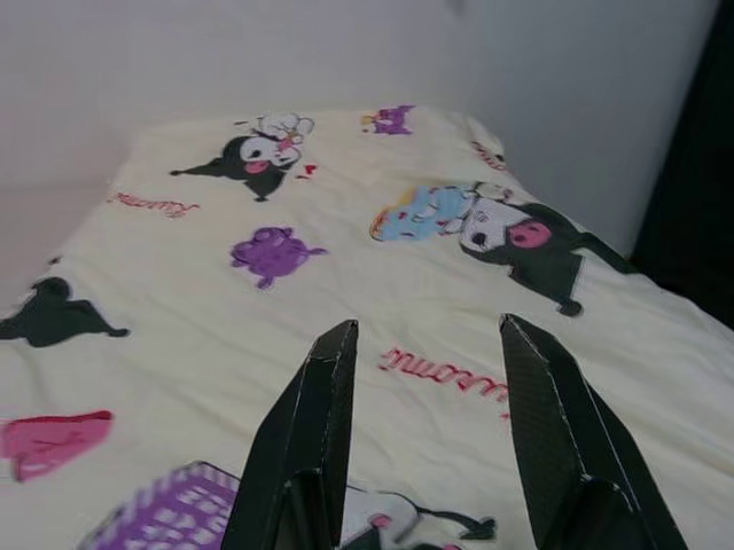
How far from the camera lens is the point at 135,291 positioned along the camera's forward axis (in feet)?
1.557

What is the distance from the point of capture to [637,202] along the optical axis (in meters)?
1.012

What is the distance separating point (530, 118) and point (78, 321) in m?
0.807

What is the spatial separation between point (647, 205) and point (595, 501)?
1118 millimetres

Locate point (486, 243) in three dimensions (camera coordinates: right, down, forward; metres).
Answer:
(0.114, -0.034, 0.465)

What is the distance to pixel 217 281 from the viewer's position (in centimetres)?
48.6

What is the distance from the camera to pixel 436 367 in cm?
36.2

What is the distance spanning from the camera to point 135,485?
0.272 meters

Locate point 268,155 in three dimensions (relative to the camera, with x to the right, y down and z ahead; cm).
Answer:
(-16.5, -19.5, 73.9)

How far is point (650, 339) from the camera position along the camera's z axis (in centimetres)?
32.2

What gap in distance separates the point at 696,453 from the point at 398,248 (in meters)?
0.319

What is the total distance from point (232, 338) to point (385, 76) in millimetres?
592

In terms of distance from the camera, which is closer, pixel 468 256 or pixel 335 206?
pixel 468 256

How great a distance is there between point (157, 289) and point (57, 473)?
0.224 m

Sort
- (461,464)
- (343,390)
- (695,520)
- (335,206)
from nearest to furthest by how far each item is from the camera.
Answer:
(343,390)
(695,520)
(461,464)
(335,206)

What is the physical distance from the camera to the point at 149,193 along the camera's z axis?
2.192ft

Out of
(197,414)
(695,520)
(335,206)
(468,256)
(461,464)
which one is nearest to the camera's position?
(695,520)

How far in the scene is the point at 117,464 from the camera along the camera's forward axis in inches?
11.41

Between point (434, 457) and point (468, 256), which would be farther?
point (468, 256)

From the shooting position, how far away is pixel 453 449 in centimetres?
29.2

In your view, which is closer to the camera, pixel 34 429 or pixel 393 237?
pixel 34 429

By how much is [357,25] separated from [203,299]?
1.825 feet

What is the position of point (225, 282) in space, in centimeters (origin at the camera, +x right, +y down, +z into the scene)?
(-15.3, 0.5, 48.4)
